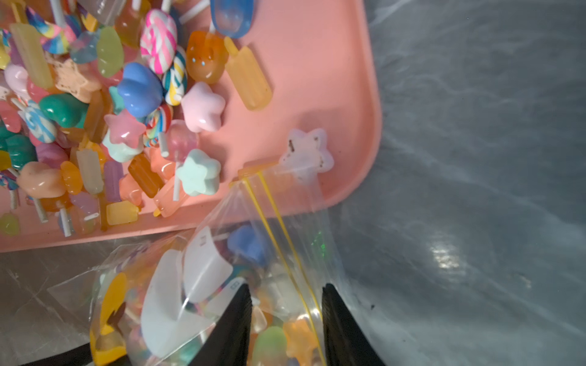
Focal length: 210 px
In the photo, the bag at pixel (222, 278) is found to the left of the gripper.
